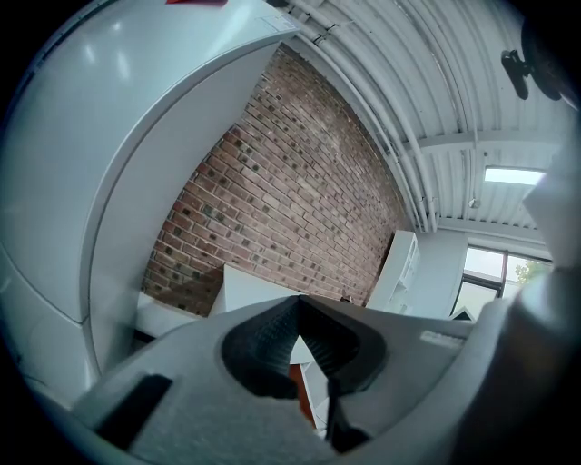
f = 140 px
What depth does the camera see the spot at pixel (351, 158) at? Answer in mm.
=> 1153
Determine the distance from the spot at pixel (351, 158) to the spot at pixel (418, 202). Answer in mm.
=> 1535
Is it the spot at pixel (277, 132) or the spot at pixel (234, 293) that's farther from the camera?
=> spot at pixel (277, 132)
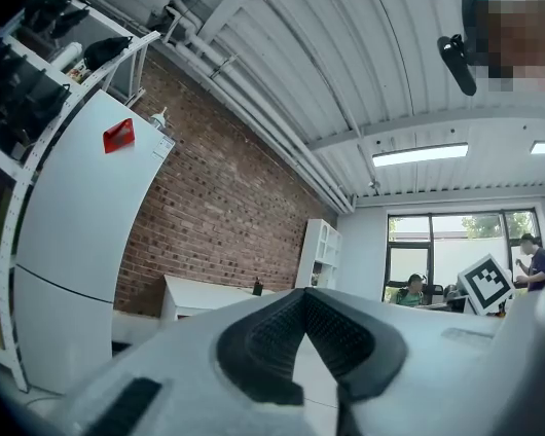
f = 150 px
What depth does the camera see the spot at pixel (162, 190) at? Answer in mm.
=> 1215
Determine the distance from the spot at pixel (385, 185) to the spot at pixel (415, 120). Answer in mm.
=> 1624
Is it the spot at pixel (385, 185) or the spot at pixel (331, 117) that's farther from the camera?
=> spot at pixel (385, 185)
